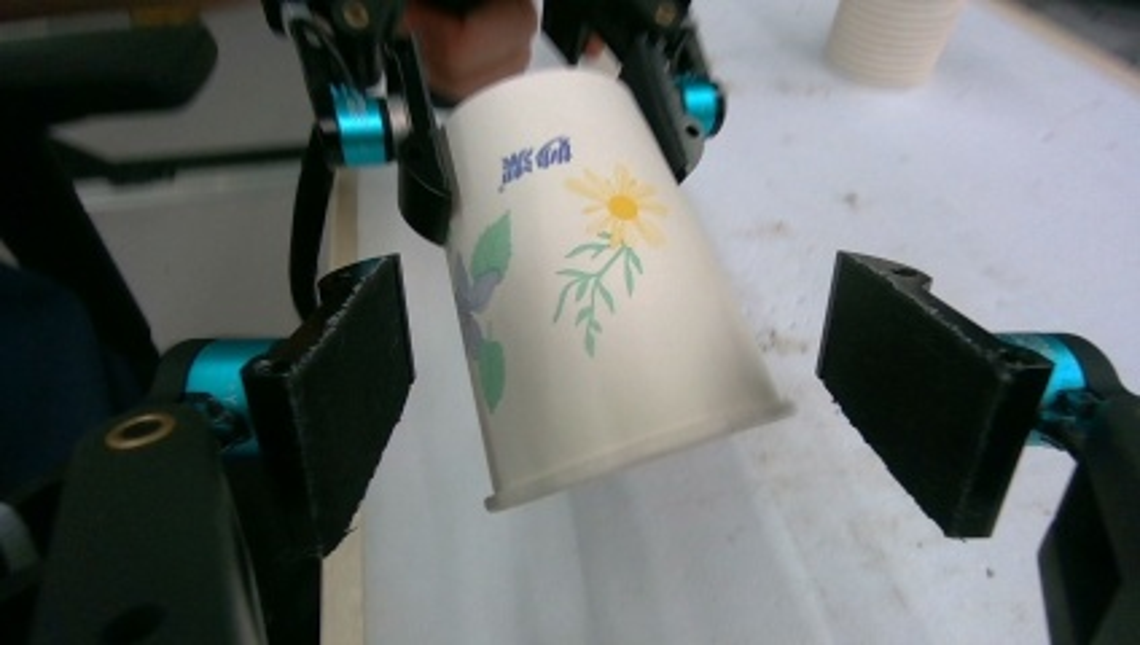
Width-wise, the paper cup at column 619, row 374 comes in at 5 cm.
